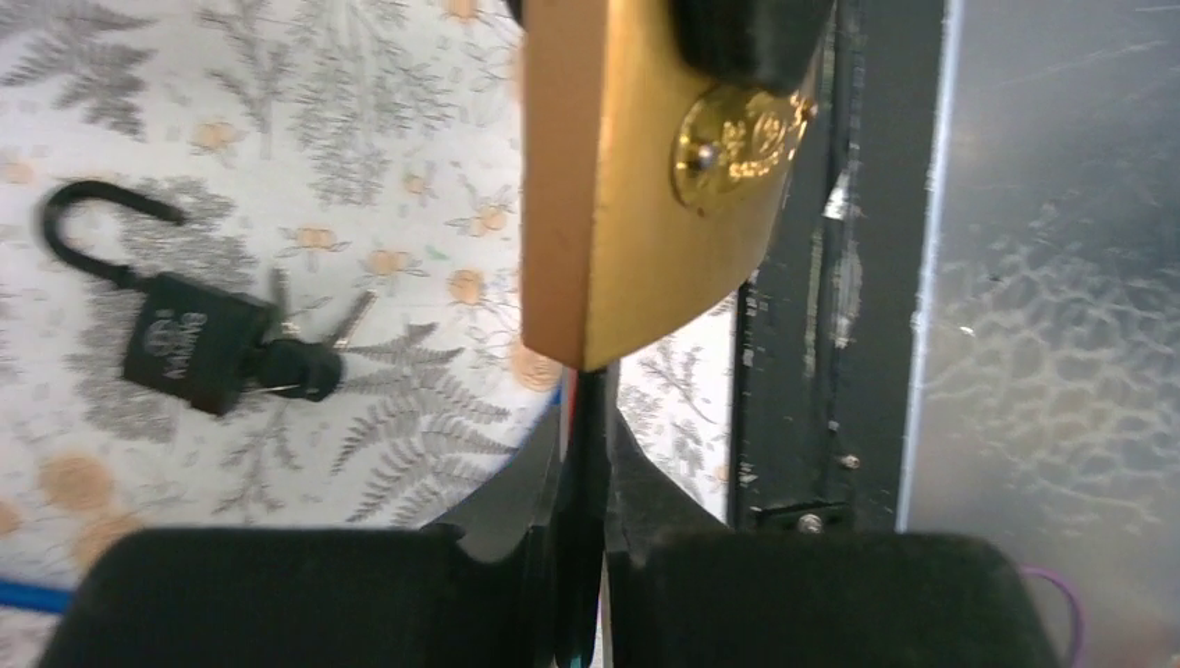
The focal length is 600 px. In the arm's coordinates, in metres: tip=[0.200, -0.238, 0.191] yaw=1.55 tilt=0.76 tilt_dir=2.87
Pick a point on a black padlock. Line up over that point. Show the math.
Black padlock: at (202, 326)
Going straight down, the gripper lands at: (511, 327)
Offset right in the image ~ -0.140 m
Offset up in the image ~ 0.007 m
Image right, in the arm's axes = (cos(yaw), sin(yaw)) = (cos(1.55), sin(1.55)) = (0.021, 1.000)
Image up, in the arm's axes = (-sin(yaw), cos(yaw)) = (-1.000, 0.021)
Move = offset right * image right + offset up * image up = -0.140 * (0.021, 1.000) + 0.007 * (-1.000, 0.021) = (-0.010, -0.140) m
Goal = tip + move = (0.200, -0.238) + (-0.010, -0.140) = (0.190, -0.378) m
Distance to move = sqrt((-0.010)**2 + (-0.140)**2) = 0.140 m
Lined up already (within 0.02 m)? 0.140 >= 0.02, so no
